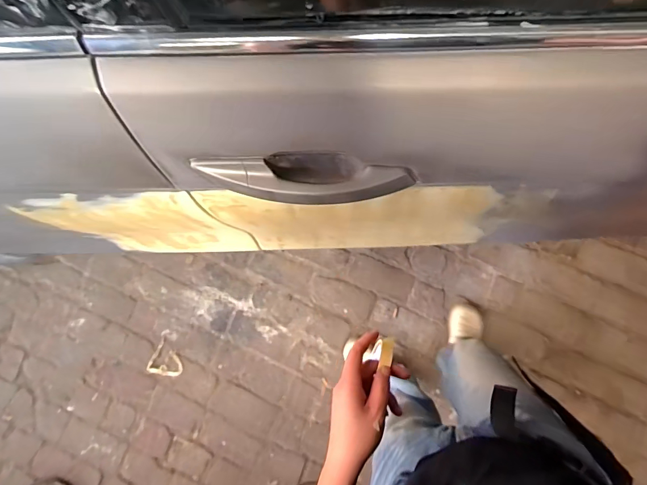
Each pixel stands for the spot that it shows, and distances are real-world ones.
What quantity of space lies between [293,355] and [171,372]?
1.421 ft

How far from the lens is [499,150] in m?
0.481

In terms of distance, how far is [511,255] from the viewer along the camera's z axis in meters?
1.377

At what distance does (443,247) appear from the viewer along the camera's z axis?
4.606 ft

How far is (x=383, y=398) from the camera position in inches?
17.91

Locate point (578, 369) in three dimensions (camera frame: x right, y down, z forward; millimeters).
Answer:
(866, 431, 1364)

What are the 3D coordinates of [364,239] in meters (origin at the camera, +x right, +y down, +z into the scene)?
(0.084, -0.006, 0.829)

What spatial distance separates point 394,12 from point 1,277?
68.08 inches

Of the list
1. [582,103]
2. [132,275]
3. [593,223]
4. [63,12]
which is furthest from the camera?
[132,275]

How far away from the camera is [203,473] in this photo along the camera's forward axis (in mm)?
1425

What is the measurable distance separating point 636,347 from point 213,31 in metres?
1.581

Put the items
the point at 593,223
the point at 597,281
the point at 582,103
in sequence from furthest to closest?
1. the point at 597,281
2. the point at 593,223
3. the point at 582,103

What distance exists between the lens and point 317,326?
1.453 m

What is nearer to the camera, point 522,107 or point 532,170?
point 522,107

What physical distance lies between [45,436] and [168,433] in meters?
0.445

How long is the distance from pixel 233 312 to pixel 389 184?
1111 mm

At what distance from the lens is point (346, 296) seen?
4.789ft

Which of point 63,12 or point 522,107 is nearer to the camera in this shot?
point 63,12

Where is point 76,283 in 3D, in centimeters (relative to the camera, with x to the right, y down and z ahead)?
(-89.2, 14.9, 150.3)

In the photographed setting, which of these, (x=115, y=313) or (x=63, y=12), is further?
(x=115, y=313)

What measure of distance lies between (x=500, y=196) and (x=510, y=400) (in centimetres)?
28.0

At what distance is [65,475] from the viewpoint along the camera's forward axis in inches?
57.02

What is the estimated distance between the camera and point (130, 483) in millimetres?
1431
